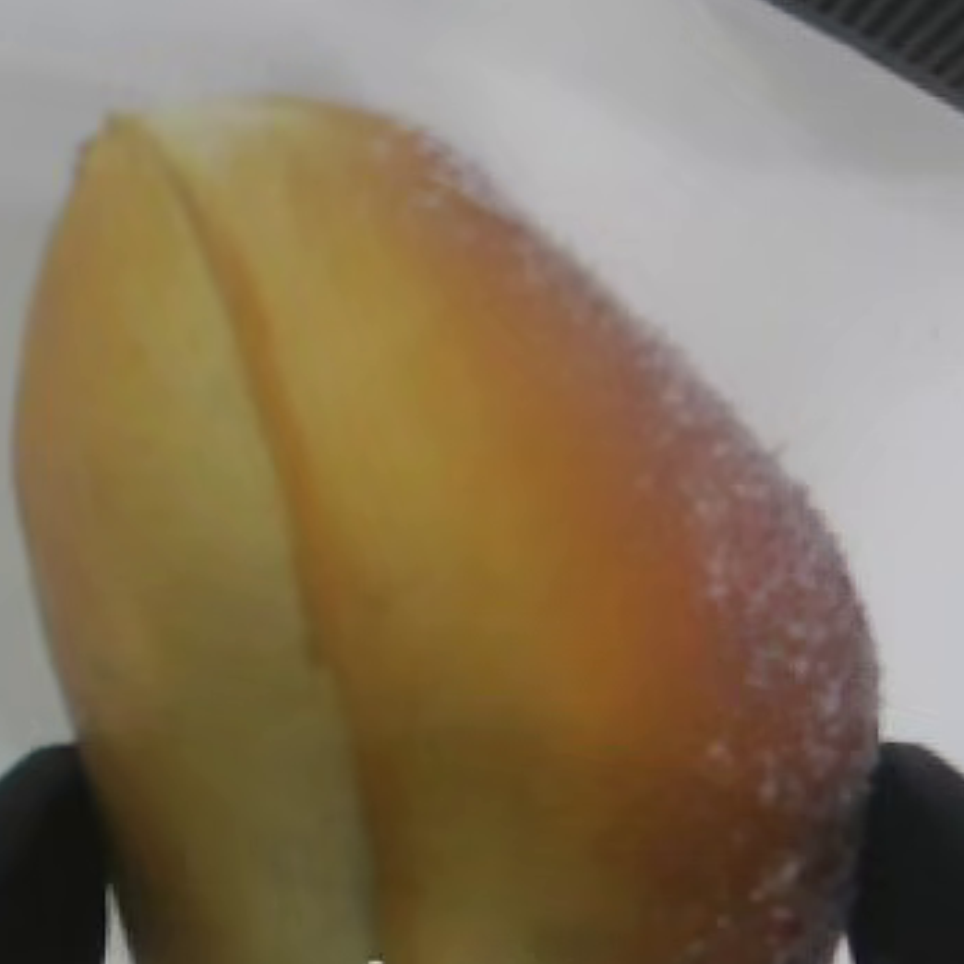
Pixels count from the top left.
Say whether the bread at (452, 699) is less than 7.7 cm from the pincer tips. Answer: yes
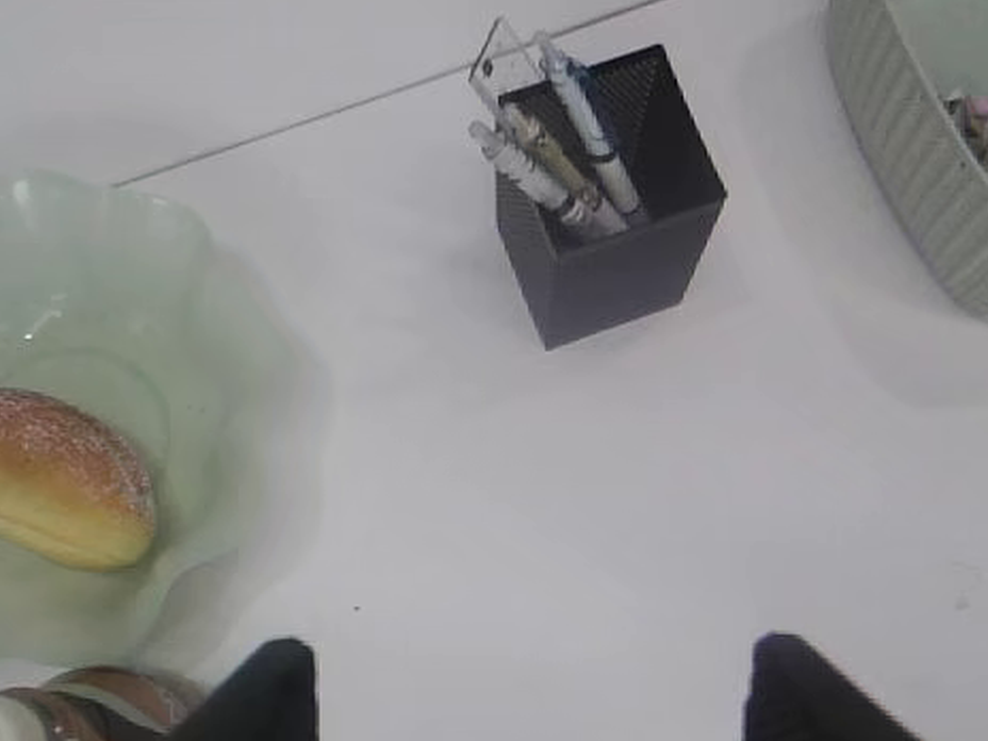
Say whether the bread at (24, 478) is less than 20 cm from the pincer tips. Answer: no
